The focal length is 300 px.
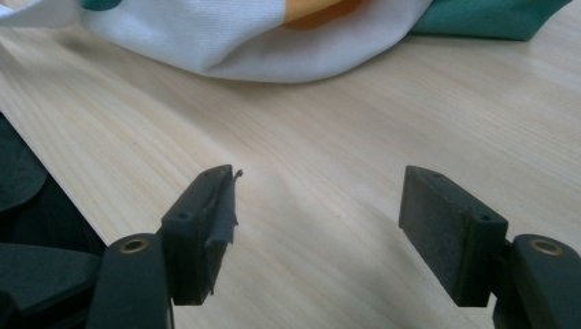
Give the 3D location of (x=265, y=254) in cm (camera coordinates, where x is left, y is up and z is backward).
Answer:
(1.1, -3.8, -12.6)

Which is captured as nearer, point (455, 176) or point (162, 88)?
point (455, 176)

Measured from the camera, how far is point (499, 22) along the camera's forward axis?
145mm

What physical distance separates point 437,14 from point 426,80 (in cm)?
3.2

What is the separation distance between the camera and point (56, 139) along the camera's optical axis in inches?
6.69

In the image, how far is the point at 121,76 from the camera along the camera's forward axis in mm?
186

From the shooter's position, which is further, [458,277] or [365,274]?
[365,274]

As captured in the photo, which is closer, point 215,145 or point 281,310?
point 281,310

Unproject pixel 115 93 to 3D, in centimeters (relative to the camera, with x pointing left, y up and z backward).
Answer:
(10.5, 4.2, -17.9)

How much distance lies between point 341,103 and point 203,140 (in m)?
0.07

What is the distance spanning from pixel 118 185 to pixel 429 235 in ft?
0.47

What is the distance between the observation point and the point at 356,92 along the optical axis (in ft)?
0.51

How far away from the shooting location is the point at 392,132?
0.14 metres

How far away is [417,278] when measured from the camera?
0.12m

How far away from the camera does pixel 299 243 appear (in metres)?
0.13

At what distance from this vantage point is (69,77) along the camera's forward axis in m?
0.19

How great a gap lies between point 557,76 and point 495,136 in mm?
50

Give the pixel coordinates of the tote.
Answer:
[226, 33]
